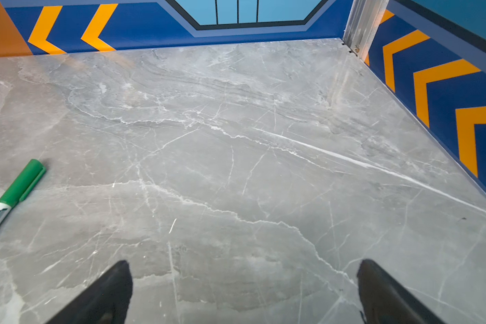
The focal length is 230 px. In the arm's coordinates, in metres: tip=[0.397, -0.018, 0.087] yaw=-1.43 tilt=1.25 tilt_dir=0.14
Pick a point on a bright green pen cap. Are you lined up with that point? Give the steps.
Bright green pen cap: pixel (16, 194)
Spot straight below the gripper: (244, 312)
Gap right in the picture ≈ -0.194 m
Gap up in the picture ≈ 0.074 m
Picture right, in the arm's axes = (cos(yaw), sin(yaw)) = (cos(-1.43), sin(-1.43)) = (0.140, -0.990)
Picture up, in the arm's axes = (-sin(yaw), cos(yaw)) = (0.990, 0.140)
Move = gap right * picture right + gap up * picture up = -0.194 * (0.140, -0.990) + 0.074 * (0.990, 0.140) = (0.046, 0.202) m
Target = tip + move = (0.397, -0.018) + (0.046, 0.202) = (0.443, 0.184) m
Distance to move = sqrt(0.046^2 + 0.202^2) = 0.207 m
Lined up (within 0.02 m)? 0.207 >= 0.02, so no
